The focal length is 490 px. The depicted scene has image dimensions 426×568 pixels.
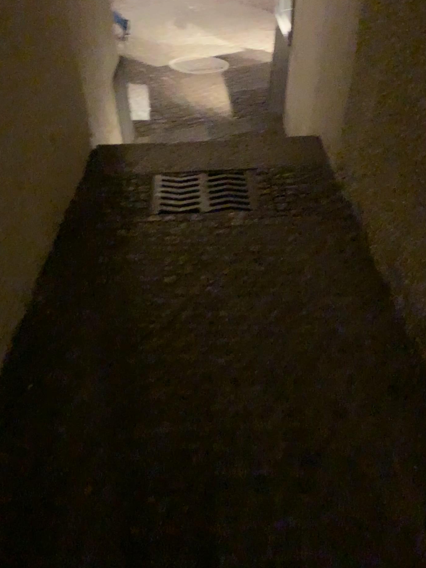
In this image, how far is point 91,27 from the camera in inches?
118

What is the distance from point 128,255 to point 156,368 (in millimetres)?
620

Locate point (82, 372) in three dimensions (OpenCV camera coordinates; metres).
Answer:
(-0.41, 0.28, 1.55)

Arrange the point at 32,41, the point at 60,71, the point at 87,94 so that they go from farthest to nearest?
the point at 87,94
the point at 60,71
the point at 32,41

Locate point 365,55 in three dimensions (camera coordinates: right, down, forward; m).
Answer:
(0.56, -0.84, 1.77)

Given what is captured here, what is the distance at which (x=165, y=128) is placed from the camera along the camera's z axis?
4.35 meters

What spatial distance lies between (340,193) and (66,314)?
4.41 feet

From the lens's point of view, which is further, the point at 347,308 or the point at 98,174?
the point at 98,174

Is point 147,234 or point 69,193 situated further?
point 69,193

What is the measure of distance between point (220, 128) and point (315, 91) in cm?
167

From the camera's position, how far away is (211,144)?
286 cm

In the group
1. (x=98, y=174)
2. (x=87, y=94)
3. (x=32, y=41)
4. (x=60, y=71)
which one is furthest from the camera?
(x=87, y=94)

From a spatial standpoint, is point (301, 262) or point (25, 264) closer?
point (25, 264)

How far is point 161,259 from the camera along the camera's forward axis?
78.3 inches

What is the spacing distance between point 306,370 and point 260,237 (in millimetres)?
743

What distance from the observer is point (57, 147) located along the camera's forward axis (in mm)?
2193

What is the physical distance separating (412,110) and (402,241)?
397 mm

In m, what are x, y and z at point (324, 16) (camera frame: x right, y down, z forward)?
(0.56, -1.35, 2.43)

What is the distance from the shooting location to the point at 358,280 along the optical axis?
1.85 m

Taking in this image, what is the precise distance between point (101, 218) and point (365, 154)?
119cm

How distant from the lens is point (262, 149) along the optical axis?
2.74 m

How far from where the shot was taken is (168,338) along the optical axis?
166cm

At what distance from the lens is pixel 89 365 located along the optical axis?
157cm
